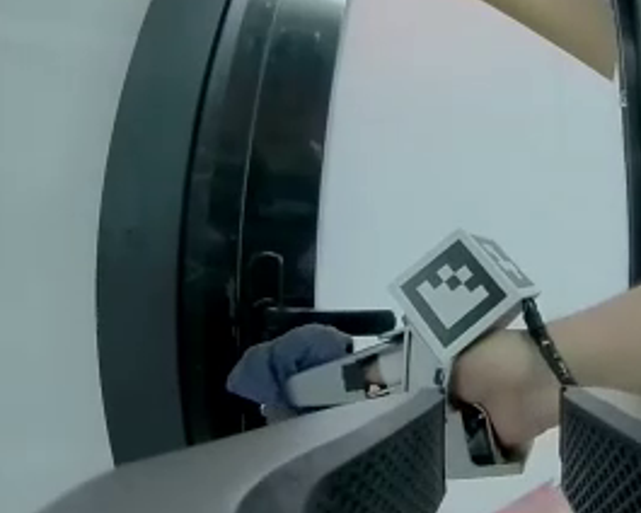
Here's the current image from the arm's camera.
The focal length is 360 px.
Tell me how far into the scene pixel <289, 376> sits, measured from the camera. Report lengths in inches.
Answer:
11.8
Give me the range from the camera to pixel <187, 286>. Report lengths in inches.
Answer:
12.9
Pixel <497, 32>: less than 40 inches from camera?
Answer:
yep
